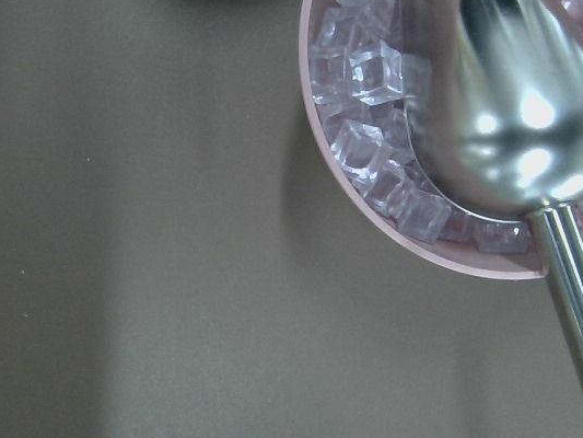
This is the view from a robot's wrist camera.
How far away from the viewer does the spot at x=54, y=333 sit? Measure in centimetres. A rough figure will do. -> Roughly 30 centimetres.
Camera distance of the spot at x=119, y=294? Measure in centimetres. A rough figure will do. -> It's roughly 30 centimetres from the lens.
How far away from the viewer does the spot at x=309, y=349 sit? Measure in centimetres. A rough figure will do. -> Roughly 32 centimetres.
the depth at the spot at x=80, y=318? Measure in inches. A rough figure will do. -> 12 inches, roughly.
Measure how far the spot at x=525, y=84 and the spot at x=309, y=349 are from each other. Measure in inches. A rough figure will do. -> approx 8 inches
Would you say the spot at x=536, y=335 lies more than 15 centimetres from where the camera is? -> Yes
